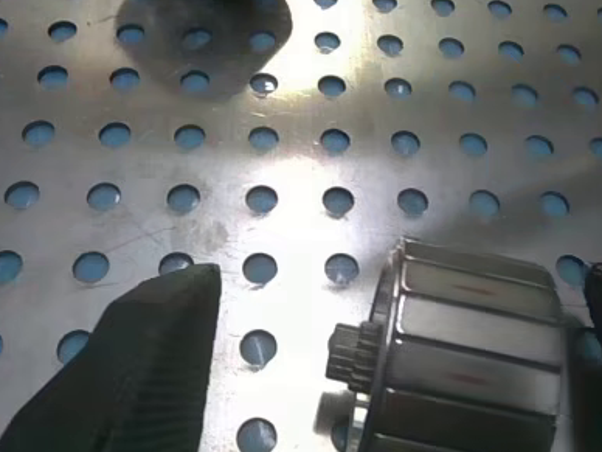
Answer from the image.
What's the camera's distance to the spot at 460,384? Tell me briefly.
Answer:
7.5 centimeters from the camera.
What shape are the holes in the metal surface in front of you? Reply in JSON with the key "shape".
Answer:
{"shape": "round"}
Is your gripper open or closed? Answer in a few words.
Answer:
It's open.
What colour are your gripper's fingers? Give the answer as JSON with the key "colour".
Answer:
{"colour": "black"}
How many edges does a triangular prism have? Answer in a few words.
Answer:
Nine edges.
